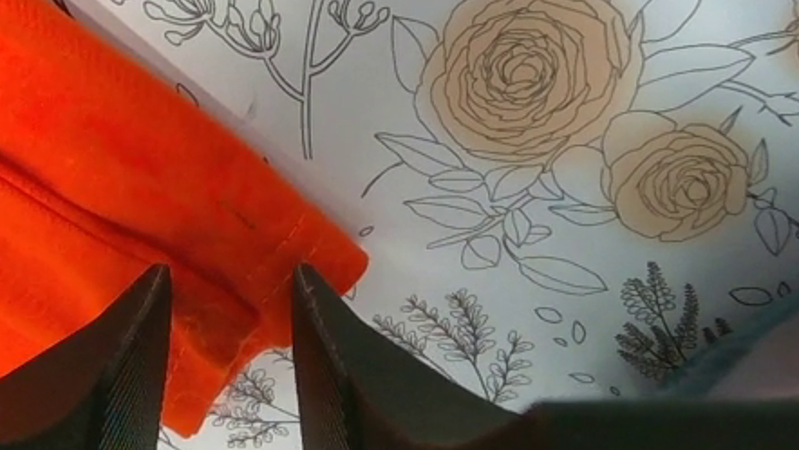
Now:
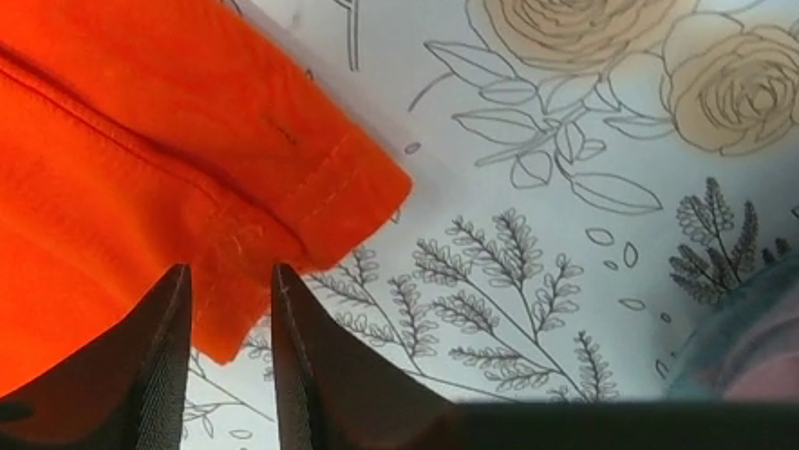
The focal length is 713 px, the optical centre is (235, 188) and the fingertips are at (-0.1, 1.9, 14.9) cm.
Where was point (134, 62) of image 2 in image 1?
[95, 150]
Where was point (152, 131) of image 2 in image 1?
[113, 214]
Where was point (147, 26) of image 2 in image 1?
[108, 116]
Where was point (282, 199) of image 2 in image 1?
[241, 279]
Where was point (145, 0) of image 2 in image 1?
[105, 93]
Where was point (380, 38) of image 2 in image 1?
[332, 130]
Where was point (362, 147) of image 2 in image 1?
[320, 227]
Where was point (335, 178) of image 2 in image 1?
[292, 258]
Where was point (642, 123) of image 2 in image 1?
[585, 211]
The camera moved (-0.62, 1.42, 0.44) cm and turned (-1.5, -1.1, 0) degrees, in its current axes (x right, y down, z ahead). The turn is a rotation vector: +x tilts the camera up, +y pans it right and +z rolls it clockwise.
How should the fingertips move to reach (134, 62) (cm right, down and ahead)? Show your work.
In image 1: (95, 150)
Lens distortion: small
Without the rotation = (95, 150) rotated by (1.5, 1.1, 0) degrees = (109, 131)
Parallax in y = 131 - 62 = 69 px
Pixels from centre = 131 - 188 = -57 px
Depth = (focal length · move down - pixels from centre · move ahead) / parallax = (713 · 1.42 - (-57) · 0.44) / 69 = (1012.46 - (-25.08)) / 69 = 1037.54 / 69 = 15.0 cm
Right of the camera = (x - centre x) · depth / focal length = (134 - 235) · 15.0 / 713 = -2.1 cm
Down from the camera = (y - centre y) · depth / focal length = (62 - 188) · 15.0 / 713 = -2.7 cm
Offset = (right, down, depth) - fingertips = (-2.1, -2.7, 15.0) - (-0.1, 1.9, 14.9) = (-2.0, -4.6, 0.1) cm
Would the fingertips close on that exact spot? no
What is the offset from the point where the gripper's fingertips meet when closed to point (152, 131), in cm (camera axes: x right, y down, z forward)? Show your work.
In image 1: (113, 214)
Lens distortion: small
Without the rotation = (113, 214) rotated by (1.5, 1.1, 0) degrees = (127, 195)
Parallax in y = 195 - 131 = 64 px
Pixels from centre = 195 - 188 = 7 px
Depth = (focal length · move down - pixels from centre · move ahead) / parallax = (713 · 1.42 - 7 · 0.44) / 64 = (1012.46 - 3.08) / 64 = 1009.38 / 64 = 15.8 cm
Right of the camera = (x - centre x) · depth / focal length = (152 - 235) · 15.8 / 713 = -1.8 cm
Down from the camera = (y - centre y) · depth / focal length = (131 - 188) · 15.8 / 713 = -1.3 cm
Offset = (right, down, depth) - fingertips = (-1.8, -1.3, 15.8) - (-0.1, 1.9, 14.9) = (-1.7, -3.2, 0.9) cm
Would the fingertips close on that exact spot? no
